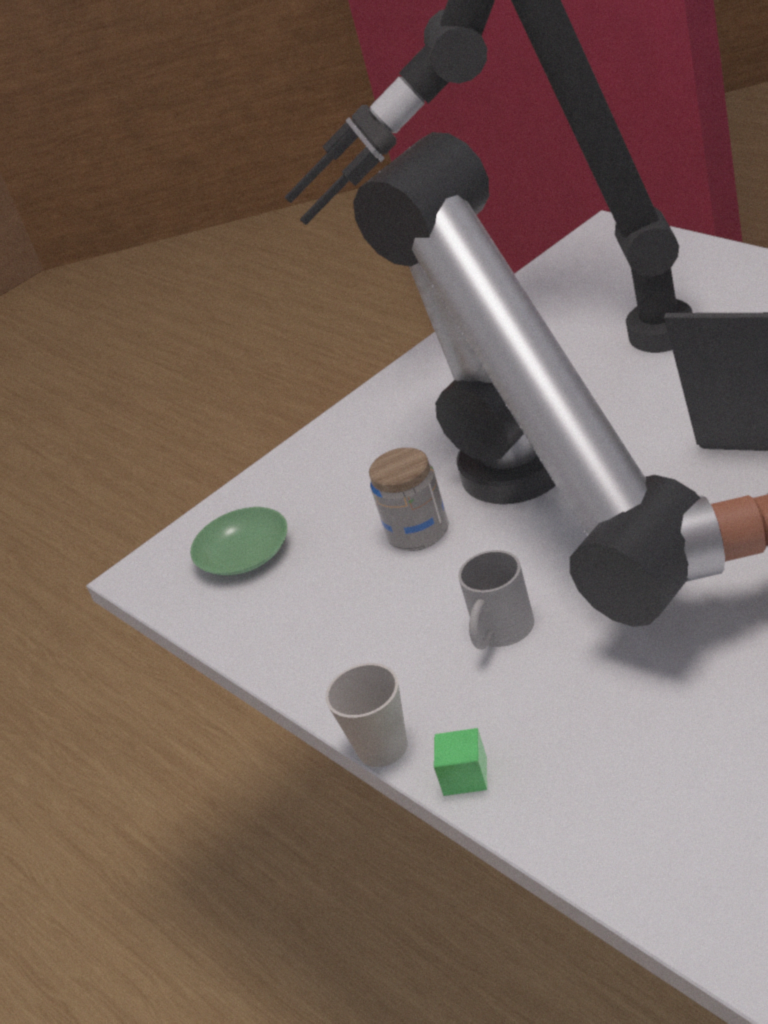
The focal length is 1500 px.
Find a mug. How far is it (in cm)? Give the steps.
Pixel: (499, 606)
Opposite edges: (486, 551), (505, 645)
Apparent size = sqrt((505 - 486)^2 + (645 - 551)^2) = 96 px
True size: about 10.3 cm
Distance = focal length * true size / apparent size = 1500 * 10.3 / 96 = 160.9 cm
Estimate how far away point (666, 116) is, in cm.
252.0
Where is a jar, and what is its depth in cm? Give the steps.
Pixel: (408, 499)
Opposite edges: (392, 450), (424, 548)
Apparent size = sqrt((424 - 392)^2 + (548 - 450)^2) = 103 px
True size: about 12.1 cm
Distance = focal length * true size / apparent size = 1500 * 12.1 / 103 = 176.2 cm
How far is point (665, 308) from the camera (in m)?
1.955
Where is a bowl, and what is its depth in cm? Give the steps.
Pixel: (239, 540)
Opposite edges: (194, 563), (284, 518)
Apparent size = sqrt((284 - 194)^2 + (563 - 518)^2) = 101 px
True size: about 12.4 cm
Distance = focal length * true size / apparent size = 1500 * 12.4 / 101 = 184.2 cm
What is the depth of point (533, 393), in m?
1.529
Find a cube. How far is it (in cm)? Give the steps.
Pixel: (460, 762)
Opposite edges: (456, 731), (464, 792)
Apparent size = sqrt((464 - 456)^2 + (792 - 731)^2) = 62 px
True size: about 5.9 cm
Distance = focal length * true size / apparent size = 1500 * 5.9 / 62 = 142.7 cm
